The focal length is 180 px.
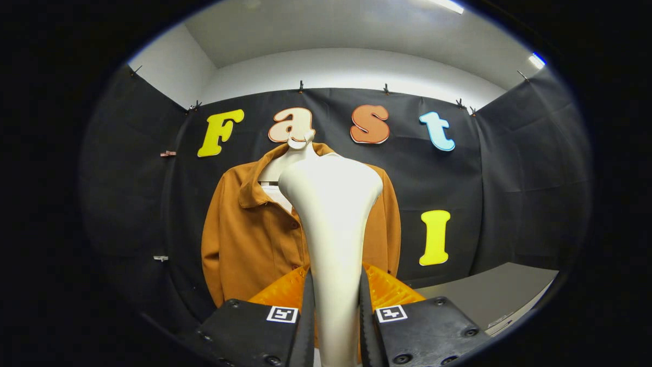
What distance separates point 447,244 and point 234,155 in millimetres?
1200

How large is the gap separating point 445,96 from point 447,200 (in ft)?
2.923

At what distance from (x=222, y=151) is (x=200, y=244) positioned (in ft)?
1.893

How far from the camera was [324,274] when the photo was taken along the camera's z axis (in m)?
0.102

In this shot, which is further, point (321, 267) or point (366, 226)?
point (366, 226)

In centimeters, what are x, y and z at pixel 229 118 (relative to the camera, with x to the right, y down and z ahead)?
(-58.0, -44.3, 88.3)

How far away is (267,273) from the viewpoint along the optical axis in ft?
0.974

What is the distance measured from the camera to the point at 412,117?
0.837 meters

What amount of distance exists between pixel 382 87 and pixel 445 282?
53.90 inches

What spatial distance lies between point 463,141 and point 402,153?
451 millimetres

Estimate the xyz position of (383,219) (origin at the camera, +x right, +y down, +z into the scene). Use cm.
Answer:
(10.7, 7.7, 31.7)

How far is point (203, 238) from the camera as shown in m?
0.323

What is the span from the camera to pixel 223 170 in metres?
0.803

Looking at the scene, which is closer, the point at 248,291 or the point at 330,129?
the point at 248,291

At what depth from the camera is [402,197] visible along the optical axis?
0.754 meters

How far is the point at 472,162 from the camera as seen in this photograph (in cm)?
76.5

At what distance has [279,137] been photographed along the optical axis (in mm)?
826

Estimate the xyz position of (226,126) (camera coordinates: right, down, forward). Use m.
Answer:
(-0.578, -0.377, 0.867)

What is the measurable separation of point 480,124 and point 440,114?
1.182 feet

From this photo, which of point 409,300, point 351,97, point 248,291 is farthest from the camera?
point 351,97

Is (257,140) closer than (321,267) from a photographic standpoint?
No

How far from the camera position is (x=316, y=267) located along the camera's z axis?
107 millimetres

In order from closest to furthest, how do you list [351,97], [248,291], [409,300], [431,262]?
[409,300] → [248,291] → [431,262] → [351,97]
